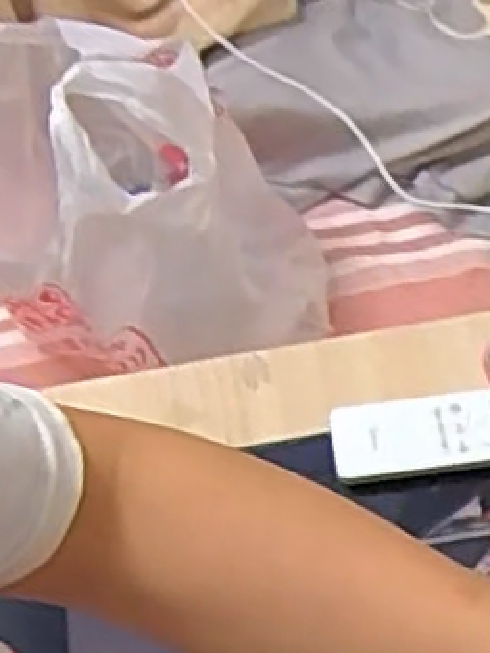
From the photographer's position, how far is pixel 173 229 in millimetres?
937

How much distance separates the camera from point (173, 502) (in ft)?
1.314

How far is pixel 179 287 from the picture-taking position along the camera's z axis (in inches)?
38.72

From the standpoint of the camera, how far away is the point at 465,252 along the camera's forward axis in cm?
112.8

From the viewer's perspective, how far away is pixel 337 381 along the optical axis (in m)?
0.776

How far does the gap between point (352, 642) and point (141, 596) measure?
2.93 inches

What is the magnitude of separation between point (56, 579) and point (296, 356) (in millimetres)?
383

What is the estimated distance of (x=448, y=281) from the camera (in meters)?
1.114

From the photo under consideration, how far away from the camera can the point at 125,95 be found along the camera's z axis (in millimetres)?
871

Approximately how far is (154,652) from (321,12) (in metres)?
0.732

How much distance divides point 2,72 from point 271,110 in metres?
0.237

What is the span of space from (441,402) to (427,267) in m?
0.423

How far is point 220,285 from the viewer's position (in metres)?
0.991

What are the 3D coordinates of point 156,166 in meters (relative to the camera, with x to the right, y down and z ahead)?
(-0.080, -0.146, 1.147)

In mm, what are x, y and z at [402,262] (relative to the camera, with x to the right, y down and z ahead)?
(147, -60, 1134)

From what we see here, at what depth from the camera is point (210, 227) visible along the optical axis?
37.62 inches

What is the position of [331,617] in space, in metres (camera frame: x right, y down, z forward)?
(0.028, 0.096, 0.391)
